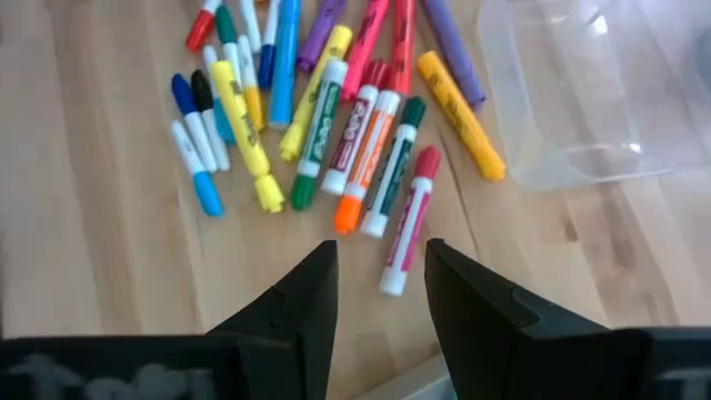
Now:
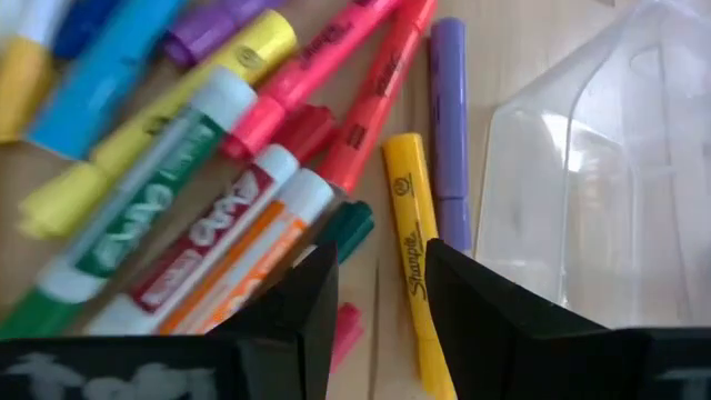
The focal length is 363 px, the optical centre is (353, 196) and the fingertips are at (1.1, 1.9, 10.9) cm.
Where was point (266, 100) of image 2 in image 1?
[351, 66]
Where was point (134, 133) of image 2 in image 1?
[306, 104]
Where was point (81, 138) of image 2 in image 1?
[286, 115]
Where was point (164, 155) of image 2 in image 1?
[322, 105]
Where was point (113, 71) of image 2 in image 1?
[285, 83]
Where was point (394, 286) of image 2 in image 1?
[449, 132]
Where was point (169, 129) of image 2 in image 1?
[318, 95]
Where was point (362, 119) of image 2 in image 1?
[400, 55]
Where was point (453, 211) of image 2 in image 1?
[468, 82]
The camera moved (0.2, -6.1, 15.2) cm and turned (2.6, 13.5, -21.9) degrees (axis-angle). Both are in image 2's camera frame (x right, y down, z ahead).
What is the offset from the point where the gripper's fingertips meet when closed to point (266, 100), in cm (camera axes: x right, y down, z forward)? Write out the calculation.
Match in image 1: (351, 66)
Lens distortion: small
Without the rotation = (351, 66) rotated by (-2.6, -13.5, 21.9) degrees = (313, 75)
Shift in x = 313 - 266 = 47 px
Pixels from centre = 313 - 353 = -40 px
Depth = (focal length * move right - pixels from centre * move ahead) / shift = (363 * 0.2 - (-40) * 15.2) / 47 = (72.6 - (-608)) / 47 = 680.6 / 47 = 14.5 cm
Right of the camera = (x - centre x) * depth / focal length = (266 - 353) * 14.5 / 363 = -3.5 cm
Down from the camera = (y - centre y) * depth / focal length = (100 - 196) * 14.5 / 363 = -3.8 cm
Offset = (right, down, depth) - fingertips = (-3.5, -3.8, 14.5) - (1.1, 1.9, 10.9) = (-4.6, -5.7, 3.6) cm
Between the fingers? no
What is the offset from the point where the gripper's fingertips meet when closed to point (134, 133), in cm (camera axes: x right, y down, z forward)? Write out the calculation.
Match in image 1: (306, 104)
Lens distortion: small
Without the rotation = (306, 104) rotated by (-2.6, -13.5, 21.9) degrees = (255, 89)
Shift in x = 255 - 134 = 121 px
Pixels from centre = 255 - 353 = -98 px
Depth = (focal length * move right - pixels from centre * move ahead) / shift = (363 * 0.2 - (-98) * 15.2) / 121 = (72.6 - (-1489.6)) / 121 = 1562.2 / 121 = 12.9 cm
Right of the camera = (x - centre x) * depth / focal length = (134 - 353) * 12.9 / 363 = -7.8 cm
Down from the camera = (y - centre y) * depth / focal length = (133 - 196) * 12.9 / 363 = -2.2 cm
Offset = (right, down, depth) - fingertips = (-7.8, -2.2, 12.9) - (1.1, 1.9, 10.9) = (-8.9, -4.1, 2.0) cm
Between the fingers? no
